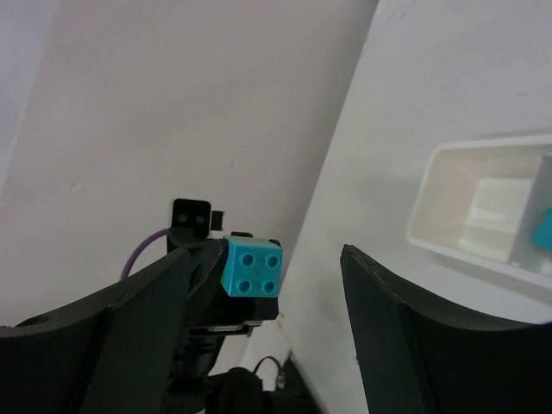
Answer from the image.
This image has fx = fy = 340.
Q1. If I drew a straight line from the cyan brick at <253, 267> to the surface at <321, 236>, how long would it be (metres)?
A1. 0.422

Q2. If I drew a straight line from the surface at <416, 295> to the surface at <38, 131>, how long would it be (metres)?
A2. 0.703

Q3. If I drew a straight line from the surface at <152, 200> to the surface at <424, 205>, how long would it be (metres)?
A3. 0.530

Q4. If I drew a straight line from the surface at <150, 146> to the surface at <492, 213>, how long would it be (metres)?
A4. 0.580

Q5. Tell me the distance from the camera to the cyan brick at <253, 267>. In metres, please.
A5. 0.207

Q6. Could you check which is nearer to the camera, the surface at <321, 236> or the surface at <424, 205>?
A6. surface at <424, 205>

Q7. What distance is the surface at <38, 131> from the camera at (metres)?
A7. 0.596

